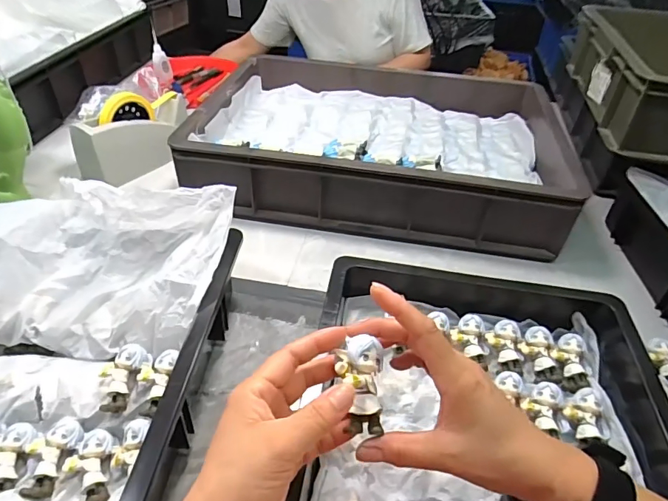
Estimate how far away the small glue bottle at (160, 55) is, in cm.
99.5
